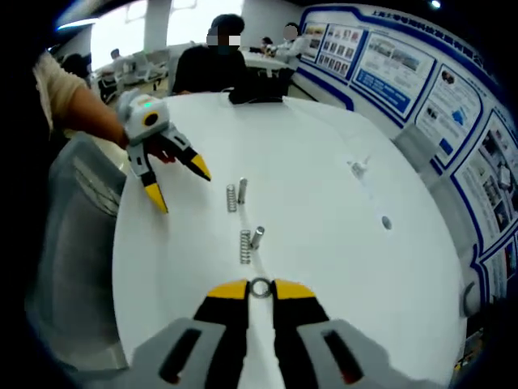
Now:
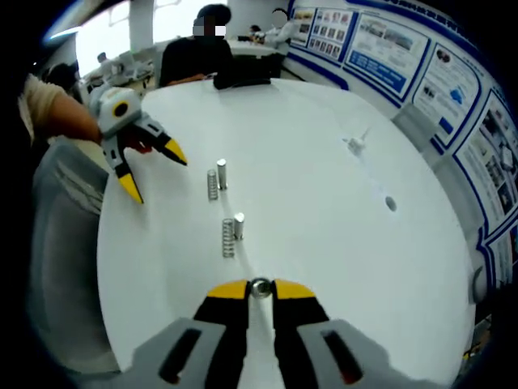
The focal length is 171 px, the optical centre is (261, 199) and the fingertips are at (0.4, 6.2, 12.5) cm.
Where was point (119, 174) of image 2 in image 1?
[145, 182]
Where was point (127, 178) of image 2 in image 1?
[153, 188]
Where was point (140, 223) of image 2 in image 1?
[160, 228]
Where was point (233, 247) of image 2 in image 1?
[249, 255]
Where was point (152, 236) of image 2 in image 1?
[172, 242]
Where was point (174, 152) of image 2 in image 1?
[199, 167]
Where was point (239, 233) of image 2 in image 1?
[256, 243]
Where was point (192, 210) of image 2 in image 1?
[212, 220]
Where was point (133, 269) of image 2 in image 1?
[152, 271]
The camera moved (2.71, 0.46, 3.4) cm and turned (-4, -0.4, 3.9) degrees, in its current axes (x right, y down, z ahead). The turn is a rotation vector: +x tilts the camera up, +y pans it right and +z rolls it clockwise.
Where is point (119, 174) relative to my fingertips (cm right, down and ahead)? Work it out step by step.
In image 1: (145, 182)
Lens distortion: too large to triangulate
Depth by eye ≈ 17.7 cm
Right of the camera ≈ -20.2 cm
Down from the camera ≈ -3.6 cm
From the fingertips = (right, down, depth) − fingertips = (-20.2, -3.6, 17.7) − (0.4, 6.2, 12.5) = (-20.6, -9.8, 5.2) cm
Between the fingers? no
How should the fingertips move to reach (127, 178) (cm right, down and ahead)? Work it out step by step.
In image 1: (153, 188)
Lens distortion: too large to triangulate
Depth by eye ≈ 18.1 cm
Right of the camera ≈ -18.6 cm
Down from the camera ≈ -2.9 cm
From the fingertips = (right, down, depth) − fingertips = (-18.6, -2.9, 18.1) − (0.4, 6.2, 12.5) = (-19.0, -9.1, 5.6) cm
Between the fingers? no
